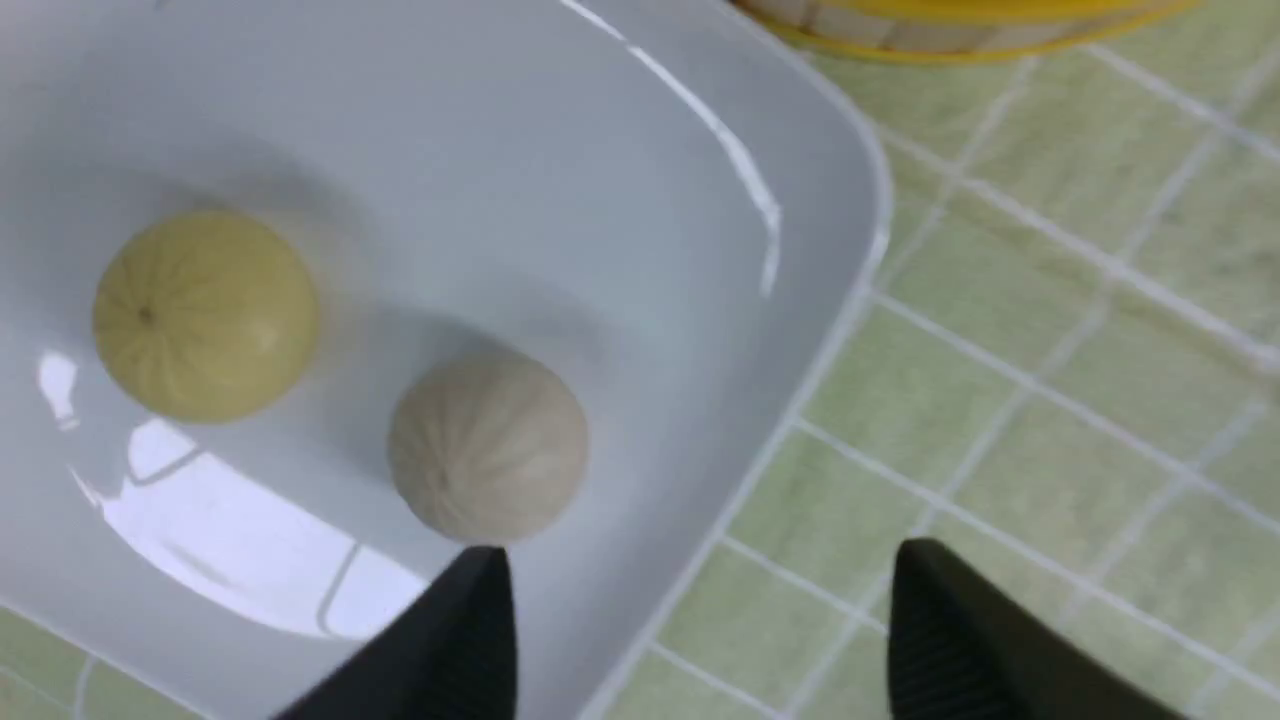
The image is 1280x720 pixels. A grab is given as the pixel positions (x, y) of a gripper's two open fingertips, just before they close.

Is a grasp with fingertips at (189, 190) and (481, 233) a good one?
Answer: No

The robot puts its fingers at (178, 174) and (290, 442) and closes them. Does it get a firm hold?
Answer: Yes

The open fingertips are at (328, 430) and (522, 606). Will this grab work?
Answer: No

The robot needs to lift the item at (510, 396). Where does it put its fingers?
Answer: [[399, 342], [606, 516]]

